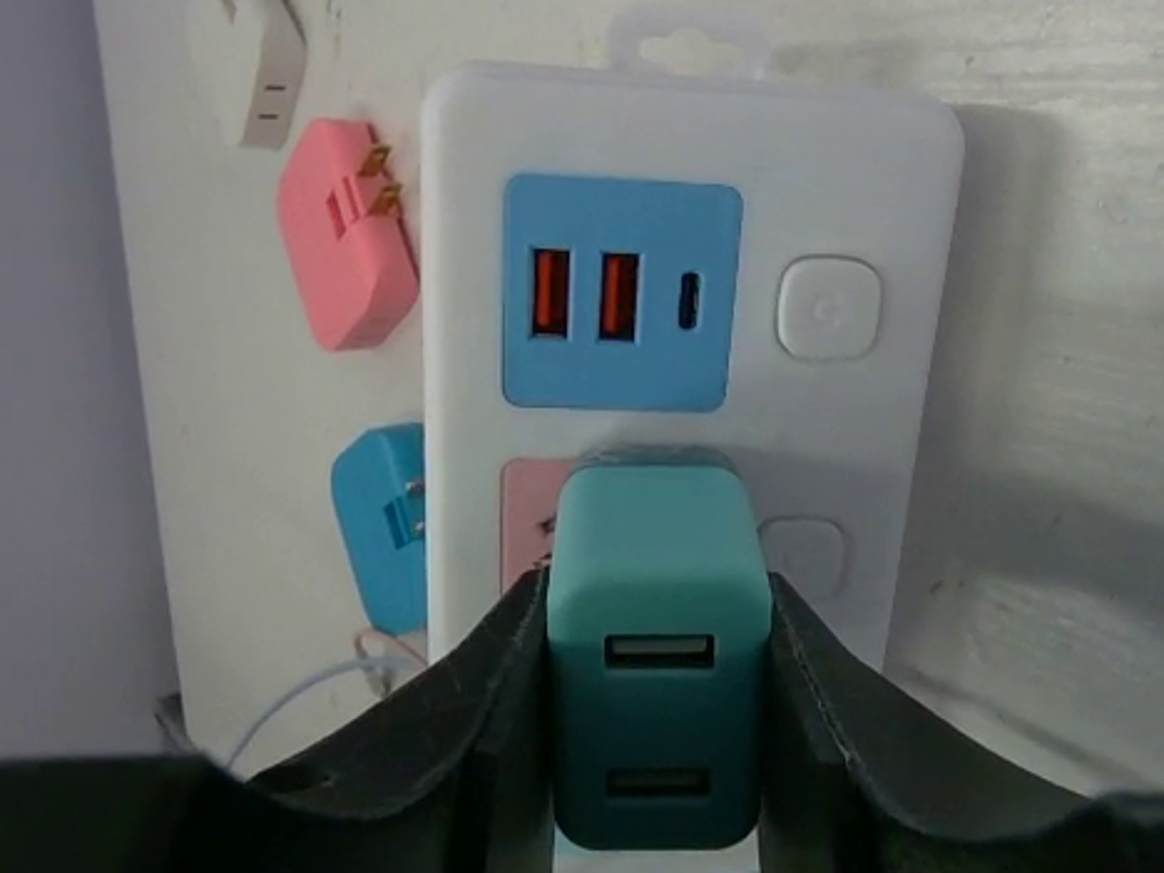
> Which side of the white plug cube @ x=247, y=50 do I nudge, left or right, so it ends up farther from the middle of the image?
Right.
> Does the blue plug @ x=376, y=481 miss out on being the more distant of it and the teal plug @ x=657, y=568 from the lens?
No.
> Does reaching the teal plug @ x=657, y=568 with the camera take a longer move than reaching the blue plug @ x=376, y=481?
No.
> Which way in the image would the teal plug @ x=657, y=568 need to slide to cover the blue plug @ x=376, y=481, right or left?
Left.
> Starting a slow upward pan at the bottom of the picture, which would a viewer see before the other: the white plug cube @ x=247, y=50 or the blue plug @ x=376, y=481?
The blue plug.
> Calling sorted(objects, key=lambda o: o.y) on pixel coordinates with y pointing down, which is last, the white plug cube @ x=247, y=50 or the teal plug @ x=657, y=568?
The teal plug.
